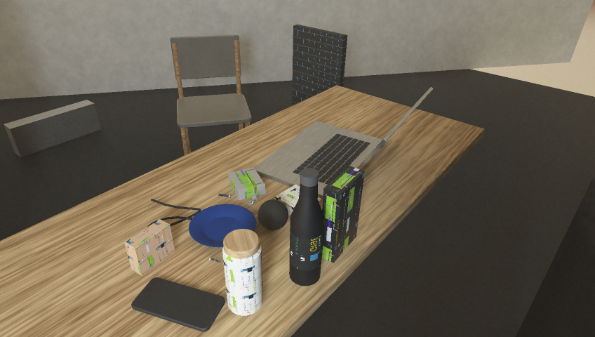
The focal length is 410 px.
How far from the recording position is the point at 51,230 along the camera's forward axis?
0.874m

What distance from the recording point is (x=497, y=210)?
2497mm

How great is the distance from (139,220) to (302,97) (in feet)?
4.639

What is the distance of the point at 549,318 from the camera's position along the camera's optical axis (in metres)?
0.617

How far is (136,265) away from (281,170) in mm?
444

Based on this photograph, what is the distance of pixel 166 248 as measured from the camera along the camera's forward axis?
0.808m

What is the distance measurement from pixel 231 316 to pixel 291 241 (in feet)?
0.532

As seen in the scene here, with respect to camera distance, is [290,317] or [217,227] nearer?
[290,317]

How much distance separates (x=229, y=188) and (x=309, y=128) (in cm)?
38.4

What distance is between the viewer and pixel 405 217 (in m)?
2.413

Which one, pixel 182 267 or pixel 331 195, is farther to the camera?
pixel 182 267

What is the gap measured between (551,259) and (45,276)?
7.521 ft

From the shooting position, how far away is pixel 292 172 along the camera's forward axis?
1069 millimetres

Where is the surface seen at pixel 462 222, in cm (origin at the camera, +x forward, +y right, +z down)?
(238.6, 96.5, 31.8)

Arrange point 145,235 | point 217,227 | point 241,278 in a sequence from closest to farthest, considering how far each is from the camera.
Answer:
point 241,278 < point 145,235 < point 217,227

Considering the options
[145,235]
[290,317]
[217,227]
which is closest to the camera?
[290,317]

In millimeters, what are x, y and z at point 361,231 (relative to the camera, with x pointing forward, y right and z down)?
(895, 141, 138)

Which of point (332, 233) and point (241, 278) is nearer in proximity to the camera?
point (241, 278)

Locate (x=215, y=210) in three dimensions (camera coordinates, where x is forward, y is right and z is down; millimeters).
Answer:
(926, -185, 95)

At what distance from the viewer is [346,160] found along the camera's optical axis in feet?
3.701

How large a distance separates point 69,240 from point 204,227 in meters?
0.275

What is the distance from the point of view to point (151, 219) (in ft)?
2.996

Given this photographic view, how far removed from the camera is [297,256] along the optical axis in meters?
0.727
